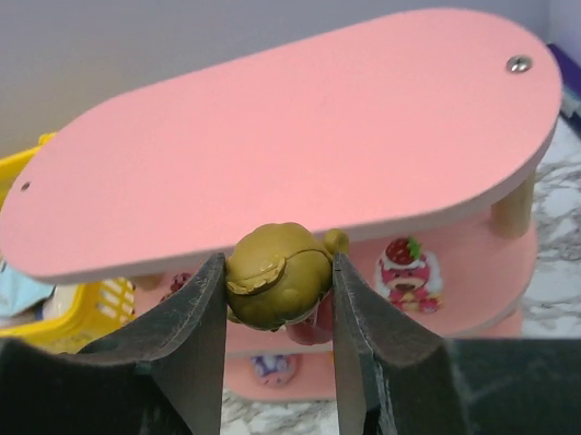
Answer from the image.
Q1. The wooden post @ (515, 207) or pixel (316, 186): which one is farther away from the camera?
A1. the wooden post @ (515, 207)

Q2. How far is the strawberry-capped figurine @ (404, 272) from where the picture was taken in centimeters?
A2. 31.8 cm

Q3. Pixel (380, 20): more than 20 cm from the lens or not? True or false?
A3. true

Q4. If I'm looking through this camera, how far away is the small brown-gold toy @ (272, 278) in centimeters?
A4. 12.5 cm

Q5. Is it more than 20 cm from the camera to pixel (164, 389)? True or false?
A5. false

